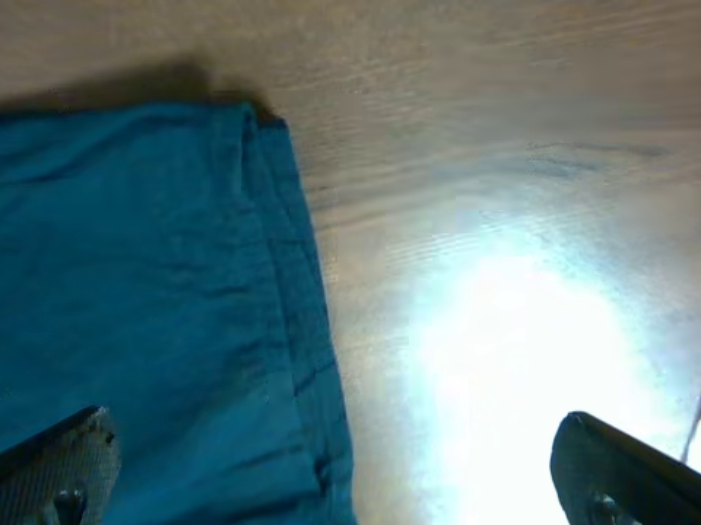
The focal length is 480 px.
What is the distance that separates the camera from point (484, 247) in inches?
10.07

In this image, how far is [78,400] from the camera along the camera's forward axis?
0.247 m

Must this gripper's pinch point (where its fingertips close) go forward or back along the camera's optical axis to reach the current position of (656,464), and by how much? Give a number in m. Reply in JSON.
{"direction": "back", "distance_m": 0.024}

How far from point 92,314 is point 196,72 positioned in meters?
0.129

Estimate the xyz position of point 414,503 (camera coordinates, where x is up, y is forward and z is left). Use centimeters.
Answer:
(-15.8, 31.0, -4.1)

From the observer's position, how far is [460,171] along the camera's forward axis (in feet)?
0.787

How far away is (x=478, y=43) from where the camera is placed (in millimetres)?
221

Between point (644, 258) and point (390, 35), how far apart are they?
0.623 feet

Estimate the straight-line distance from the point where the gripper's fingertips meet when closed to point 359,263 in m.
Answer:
0.157

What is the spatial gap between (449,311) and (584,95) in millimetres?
129

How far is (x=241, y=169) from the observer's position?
8.69 inches

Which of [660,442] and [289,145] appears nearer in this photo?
[289,145]

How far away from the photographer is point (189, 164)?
0.710ft

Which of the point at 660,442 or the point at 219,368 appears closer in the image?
the point at 219,368

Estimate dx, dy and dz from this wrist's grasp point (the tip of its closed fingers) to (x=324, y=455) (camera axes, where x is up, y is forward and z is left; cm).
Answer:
(-8.1, 18.9, 1.2)

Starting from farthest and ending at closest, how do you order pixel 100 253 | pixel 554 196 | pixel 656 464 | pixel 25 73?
pixel 554 196 → pixel 100 253 → pixel 25 73 → pixel 656 464

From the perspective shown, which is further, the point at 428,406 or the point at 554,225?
the point at 428,406

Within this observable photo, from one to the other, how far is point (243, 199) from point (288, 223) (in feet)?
0.082

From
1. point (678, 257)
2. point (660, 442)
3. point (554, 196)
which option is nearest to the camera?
point (554, 196)

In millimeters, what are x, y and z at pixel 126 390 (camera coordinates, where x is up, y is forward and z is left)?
(-68, 248, 119)

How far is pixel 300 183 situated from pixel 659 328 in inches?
9.25

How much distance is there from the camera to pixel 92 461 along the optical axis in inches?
3.33

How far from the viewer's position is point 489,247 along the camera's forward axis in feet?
0.841

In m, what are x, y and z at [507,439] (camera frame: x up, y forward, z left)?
(-0.113, 0.303, -0.099)

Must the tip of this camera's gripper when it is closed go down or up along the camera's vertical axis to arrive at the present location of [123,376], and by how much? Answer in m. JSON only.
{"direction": "down", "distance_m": 0.026}

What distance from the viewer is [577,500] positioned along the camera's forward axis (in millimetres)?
89

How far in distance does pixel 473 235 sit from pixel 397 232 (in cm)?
4.1
